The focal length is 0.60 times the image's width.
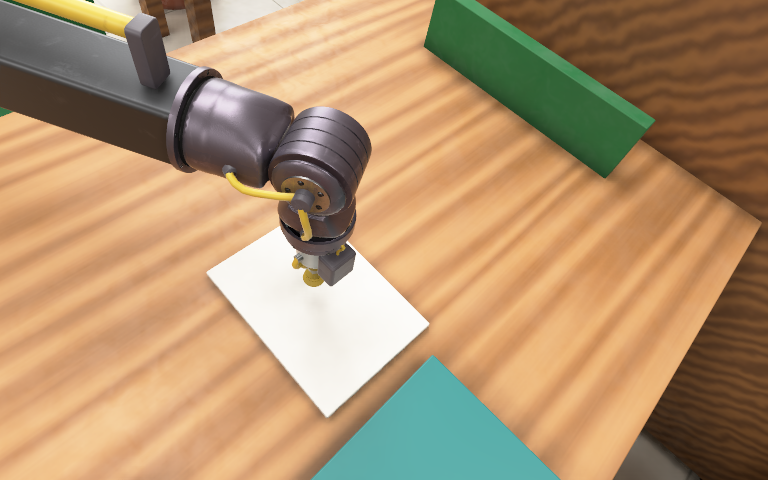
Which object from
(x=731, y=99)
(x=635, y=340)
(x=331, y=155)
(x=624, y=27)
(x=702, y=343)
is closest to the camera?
(x=331, y=155)

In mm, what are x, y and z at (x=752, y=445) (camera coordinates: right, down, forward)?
(800, 446, 1013)

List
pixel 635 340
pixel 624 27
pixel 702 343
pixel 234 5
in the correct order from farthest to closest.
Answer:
pixel 234 5, pixel 702 343, pixel 624 27, pixel 635 340

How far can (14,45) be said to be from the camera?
33.4 cm

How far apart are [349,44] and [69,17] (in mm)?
579

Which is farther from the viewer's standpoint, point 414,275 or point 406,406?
point 414,275

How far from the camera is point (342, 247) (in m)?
0.425

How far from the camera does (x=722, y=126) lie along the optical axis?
28.19 inches

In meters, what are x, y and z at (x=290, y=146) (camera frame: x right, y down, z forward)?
(-0.067, -0.067, 0.333)

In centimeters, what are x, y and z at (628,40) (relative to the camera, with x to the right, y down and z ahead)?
(38.9, -31.7, 74.2)

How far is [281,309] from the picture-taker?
21.12 inches

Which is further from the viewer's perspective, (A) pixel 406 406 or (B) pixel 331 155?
(A) pixel 406 406

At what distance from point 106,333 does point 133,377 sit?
0.197 ft

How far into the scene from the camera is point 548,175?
73.3cm

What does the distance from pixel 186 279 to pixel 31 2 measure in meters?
0.314

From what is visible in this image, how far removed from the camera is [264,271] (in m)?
0.559

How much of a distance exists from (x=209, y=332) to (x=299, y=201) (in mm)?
259

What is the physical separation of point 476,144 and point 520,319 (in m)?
0.298

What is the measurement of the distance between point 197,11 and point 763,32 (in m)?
1.449

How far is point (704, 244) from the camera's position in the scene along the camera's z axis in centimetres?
70.6

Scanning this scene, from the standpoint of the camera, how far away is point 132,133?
352mm

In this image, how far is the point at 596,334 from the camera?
593 mm

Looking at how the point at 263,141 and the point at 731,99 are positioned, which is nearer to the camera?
the point at 263,141
